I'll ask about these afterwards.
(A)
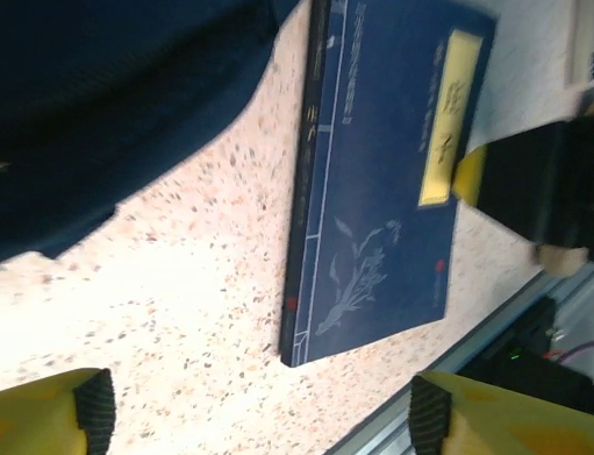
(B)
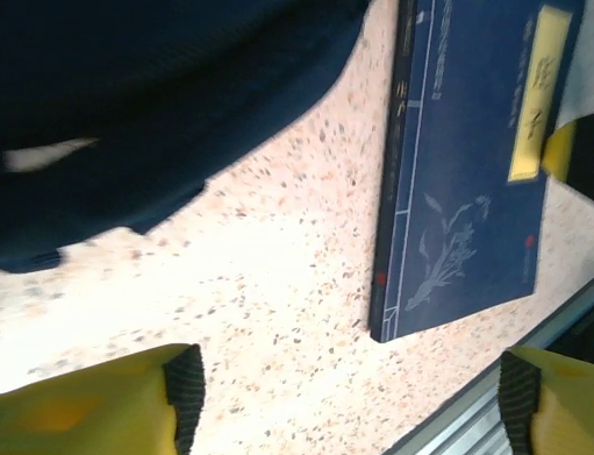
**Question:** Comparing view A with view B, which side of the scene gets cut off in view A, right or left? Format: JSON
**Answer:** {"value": "left"}

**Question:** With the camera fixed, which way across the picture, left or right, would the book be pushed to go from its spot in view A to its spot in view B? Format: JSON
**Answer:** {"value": "right"}

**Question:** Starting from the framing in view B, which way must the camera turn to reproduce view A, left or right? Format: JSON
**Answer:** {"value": "right"}

